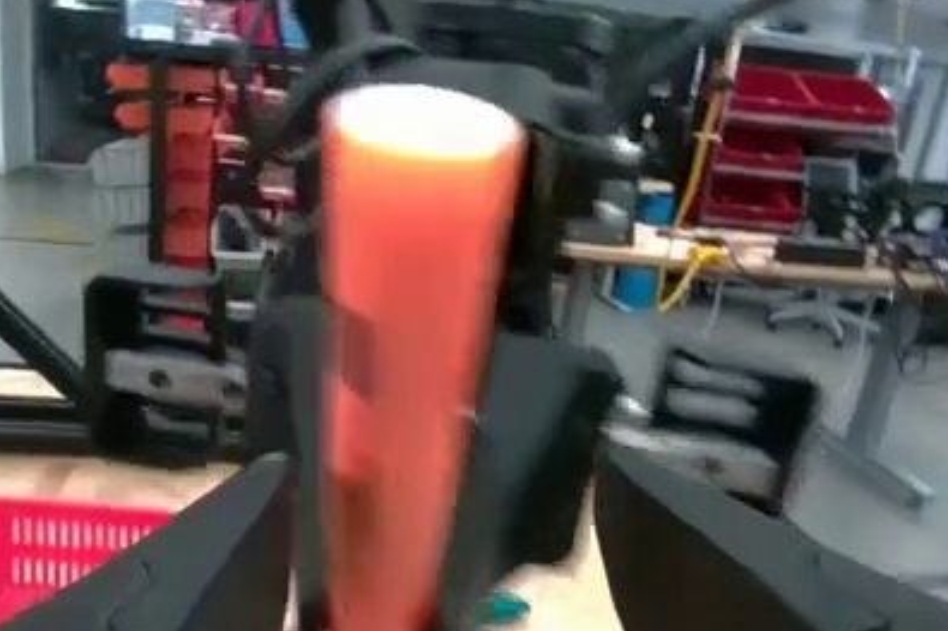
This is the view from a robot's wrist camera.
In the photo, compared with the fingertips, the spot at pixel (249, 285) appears higher.
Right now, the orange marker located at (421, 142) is 4.8 centimetres from the gripper tips.
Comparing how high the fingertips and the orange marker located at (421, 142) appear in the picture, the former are lower.
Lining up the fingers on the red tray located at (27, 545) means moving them 20.9 centimetres left and 21.2 centimetres down.
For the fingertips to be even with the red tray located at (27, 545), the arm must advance 28.6 centimetres.
